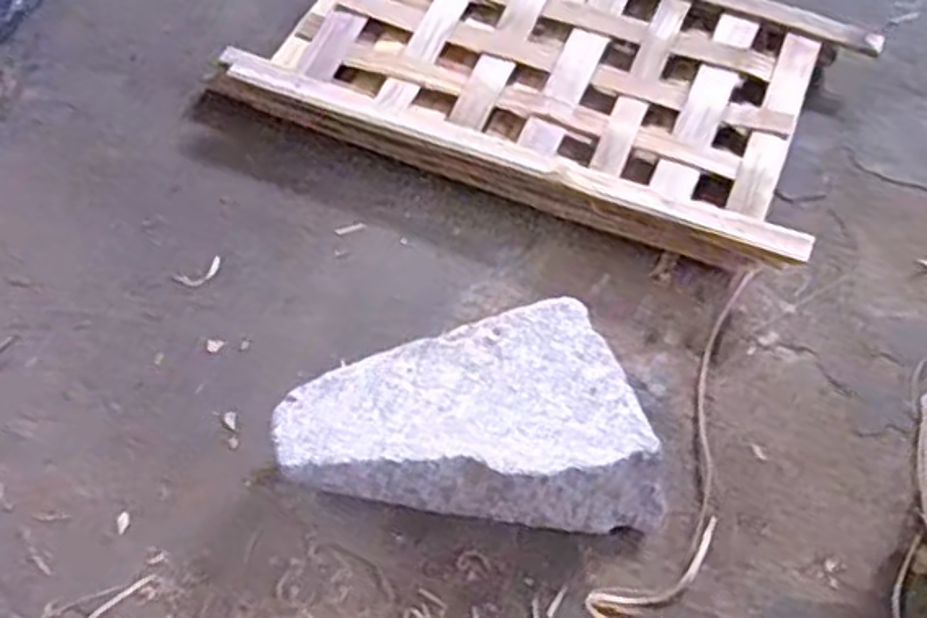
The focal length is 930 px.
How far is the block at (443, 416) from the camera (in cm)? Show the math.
Endpoints: (270, 436), (657, 436)
Physical size ~ 22.5 cm
Apparent size = 657 - 270 = 387 px
Distance = focal length * physical size / apparent size = 930 * 22.5 / 387 = 54.1 cm
